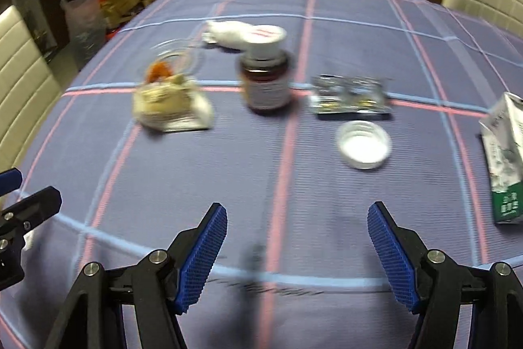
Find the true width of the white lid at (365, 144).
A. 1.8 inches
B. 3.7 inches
A. 1.8 inches
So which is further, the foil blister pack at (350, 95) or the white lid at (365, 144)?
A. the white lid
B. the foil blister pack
B. the foil blister pack
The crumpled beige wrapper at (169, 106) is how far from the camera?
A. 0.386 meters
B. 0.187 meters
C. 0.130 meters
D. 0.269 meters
B. 0.187 meters
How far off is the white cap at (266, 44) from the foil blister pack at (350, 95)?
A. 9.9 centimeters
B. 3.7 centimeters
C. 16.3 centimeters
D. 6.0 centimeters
A. 9.9 centimeters
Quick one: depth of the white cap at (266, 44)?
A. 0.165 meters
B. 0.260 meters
A. 0.165 meters
